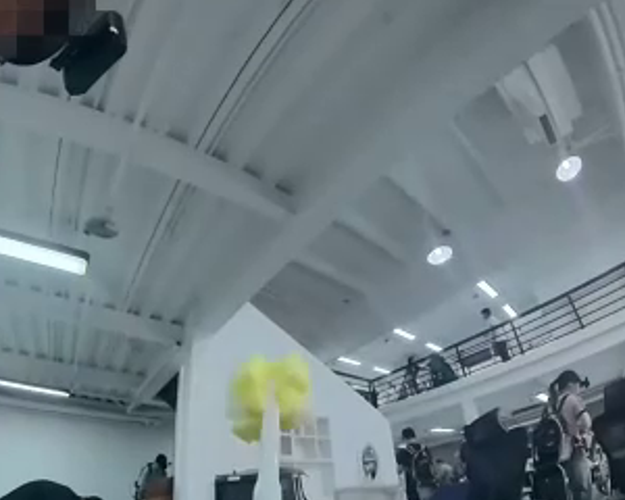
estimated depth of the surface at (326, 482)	3.4 meters
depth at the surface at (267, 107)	1.7 meters
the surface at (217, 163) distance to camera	1.9 meters
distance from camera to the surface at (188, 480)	1.8 meters
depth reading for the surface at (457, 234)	7.3 meters
